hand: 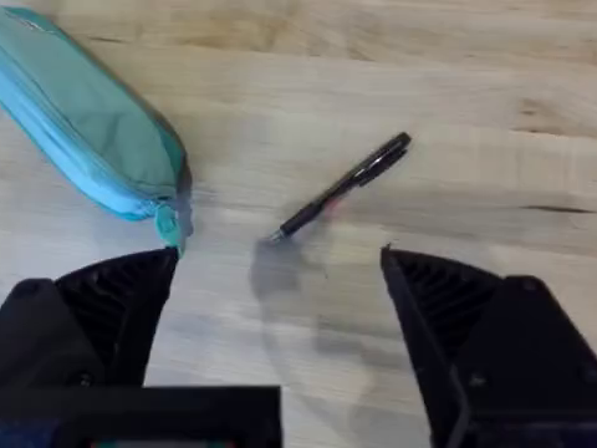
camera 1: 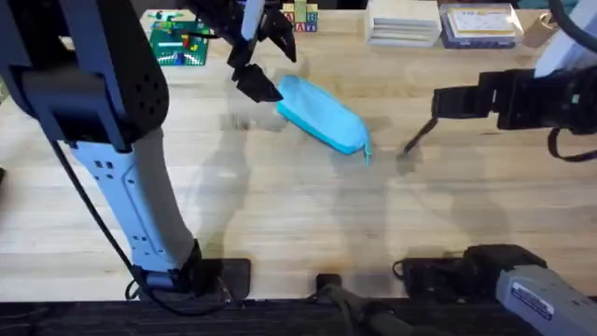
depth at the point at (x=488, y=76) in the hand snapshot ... 37.2 cm
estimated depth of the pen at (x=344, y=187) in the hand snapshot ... 37.4 cm
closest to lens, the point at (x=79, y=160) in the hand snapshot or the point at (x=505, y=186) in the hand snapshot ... The point at (x=79, y=160) in the hand snapshot
